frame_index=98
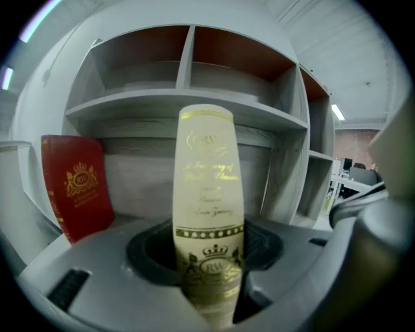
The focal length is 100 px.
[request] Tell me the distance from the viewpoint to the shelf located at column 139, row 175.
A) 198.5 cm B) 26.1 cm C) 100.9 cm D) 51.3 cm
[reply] B
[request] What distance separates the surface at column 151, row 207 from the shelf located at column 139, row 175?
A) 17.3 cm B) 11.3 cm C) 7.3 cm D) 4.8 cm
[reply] B
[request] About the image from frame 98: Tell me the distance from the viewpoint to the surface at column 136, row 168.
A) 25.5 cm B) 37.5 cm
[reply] A
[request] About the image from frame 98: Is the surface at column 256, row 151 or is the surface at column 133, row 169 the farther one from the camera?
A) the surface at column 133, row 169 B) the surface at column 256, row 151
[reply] B
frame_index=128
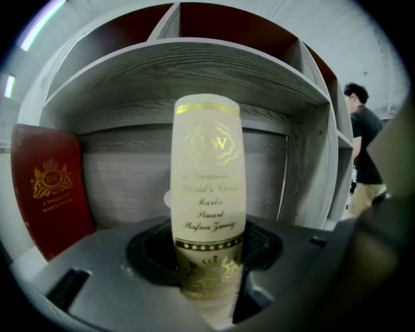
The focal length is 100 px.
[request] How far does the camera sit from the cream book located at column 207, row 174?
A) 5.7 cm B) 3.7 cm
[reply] A
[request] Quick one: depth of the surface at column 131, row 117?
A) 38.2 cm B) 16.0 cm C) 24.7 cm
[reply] B
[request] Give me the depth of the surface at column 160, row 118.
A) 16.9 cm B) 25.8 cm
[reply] A
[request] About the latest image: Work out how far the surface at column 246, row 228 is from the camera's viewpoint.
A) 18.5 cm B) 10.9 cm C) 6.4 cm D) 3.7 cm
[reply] C
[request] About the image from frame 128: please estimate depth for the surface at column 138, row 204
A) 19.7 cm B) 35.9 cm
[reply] A
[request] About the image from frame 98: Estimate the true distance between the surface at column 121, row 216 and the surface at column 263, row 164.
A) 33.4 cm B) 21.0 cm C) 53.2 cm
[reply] C
